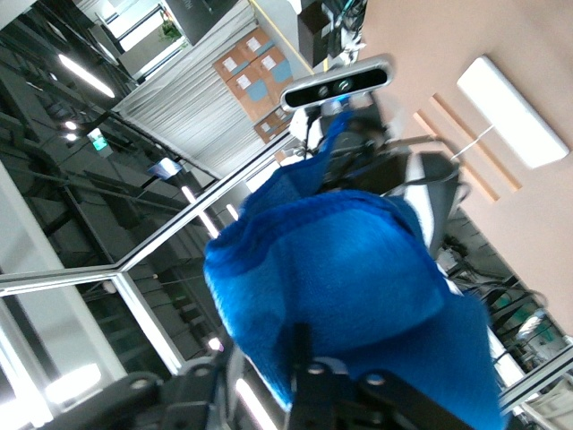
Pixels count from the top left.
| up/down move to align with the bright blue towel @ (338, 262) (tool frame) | up 43 millimetres |
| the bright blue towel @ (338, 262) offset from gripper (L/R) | right 31 millimetres |
